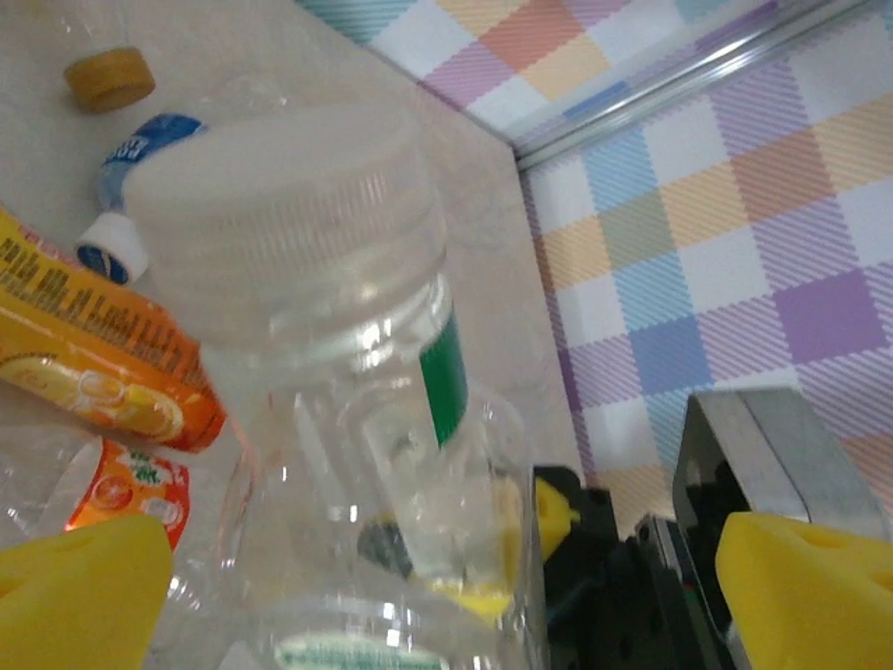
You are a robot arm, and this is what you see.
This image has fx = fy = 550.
Tapping the orange-label bottle at (98, 363) on its left edge sends it which way, away from the centre or toward the centre of the image?
toward the centre

Suppose two grippers wait at opposite side edges of the image. Which one, left or right, has the longer reach to the brown cap at (110, 77)?
right

After a horizontal flip of this photo, the gripper would be on which side of the orange-label bottle at (98, 363): left or right?
left

